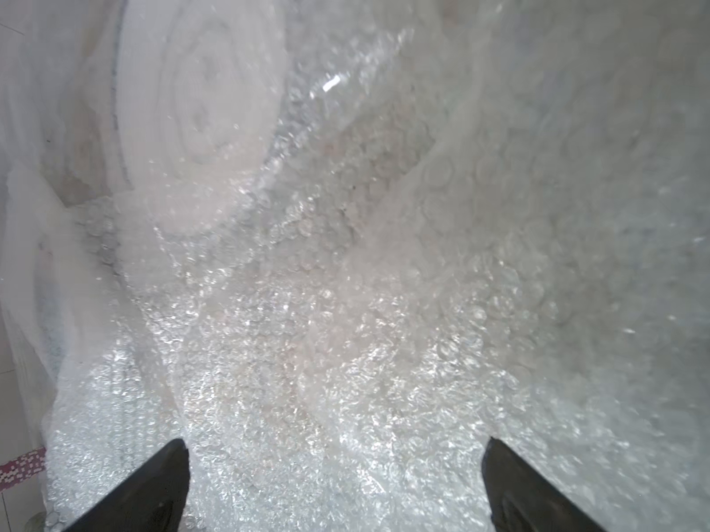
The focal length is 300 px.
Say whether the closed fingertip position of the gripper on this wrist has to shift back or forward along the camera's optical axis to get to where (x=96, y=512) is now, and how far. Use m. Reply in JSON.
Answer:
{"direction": "back", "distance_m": 0.034}

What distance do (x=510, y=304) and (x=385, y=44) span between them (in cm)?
12.3

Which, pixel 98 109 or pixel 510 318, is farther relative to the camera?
pixel 98 109

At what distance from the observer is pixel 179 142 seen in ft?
0.719

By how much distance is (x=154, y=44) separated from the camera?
8.76 inches

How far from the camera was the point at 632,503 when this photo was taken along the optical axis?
117mm

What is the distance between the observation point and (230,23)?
7.23 inches

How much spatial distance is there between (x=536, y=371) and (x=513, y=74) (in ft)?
0.363

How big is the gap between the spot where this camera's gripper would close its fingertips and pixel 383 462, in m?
0.089

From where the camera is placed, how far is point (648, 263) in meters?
0.109

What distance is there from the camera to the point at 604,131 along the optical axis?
4.37 inches

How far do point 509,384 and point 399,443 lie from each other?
65 millimetres

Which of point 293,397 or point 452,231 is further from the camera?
point 293,397

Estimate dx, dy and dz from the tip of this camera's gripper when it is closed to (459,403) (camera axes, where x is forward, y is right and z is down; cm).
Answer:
(4.9, 5.4, 0.8)

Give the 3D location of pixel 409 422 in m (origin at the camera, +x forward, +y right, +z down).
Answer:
(0.155, 0.028, 0.076)

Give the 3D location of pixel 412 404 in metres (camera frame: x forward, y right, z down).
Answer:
(0.154, 0.029, 0.067)

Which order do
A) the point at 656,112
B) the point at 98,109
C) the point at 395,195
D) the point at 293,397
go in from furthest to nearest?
the point at 98,109, the point at 293,397, the point at 395,195, the point at 656,112

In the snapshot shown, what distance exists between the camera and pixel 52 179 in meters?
0.353

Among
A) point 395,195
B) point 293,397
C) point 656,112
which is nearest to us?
point 656,112

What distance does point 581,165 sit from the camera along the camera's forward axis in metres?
0.115

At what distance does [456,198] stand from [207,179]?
0.553 feet

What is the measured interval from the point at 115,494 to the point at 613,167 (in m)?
0.173

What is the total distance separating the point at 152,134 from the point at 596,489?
0.337 metres

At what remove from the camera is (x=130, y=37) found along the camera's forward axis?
0.783 feet

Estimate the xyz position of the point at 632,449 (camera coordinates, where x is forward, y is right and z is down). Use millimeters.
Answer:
(115, 102, 63)

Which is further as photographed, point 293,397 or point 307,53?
point 293,397

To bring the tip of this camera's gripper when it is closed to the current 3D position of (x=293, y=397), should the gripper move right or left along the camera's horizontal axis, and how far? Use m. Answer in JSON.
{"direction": "left", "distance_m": 0.035}
